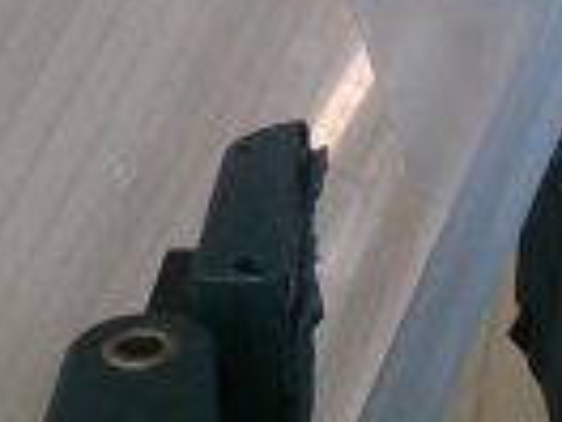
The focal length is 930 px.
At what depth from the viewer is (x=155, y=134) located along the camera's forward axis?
0.597ft

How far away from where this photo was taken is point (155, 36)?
18.6cm

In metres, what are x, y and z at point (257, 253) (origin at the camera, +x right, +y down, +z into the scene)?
(-0.002, 0.004, 0.081)

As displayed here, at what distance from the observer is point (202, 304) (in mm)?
77

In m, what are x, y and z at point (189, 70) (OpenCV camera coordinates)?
(-0.018, -0.028, 0.183)

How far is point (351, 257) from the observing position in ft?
0.557

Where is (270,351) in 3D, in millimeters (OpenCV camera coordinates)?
(-1, 11, 77)

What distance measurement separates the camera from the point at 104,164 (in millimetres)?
183

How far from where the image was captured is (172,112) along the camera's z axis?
0.598 feet

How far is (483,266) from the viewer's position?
0.256ft

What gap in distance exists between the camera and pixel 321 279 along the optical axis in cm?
17.0

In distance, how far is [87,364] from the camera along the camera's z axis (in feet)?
0.235
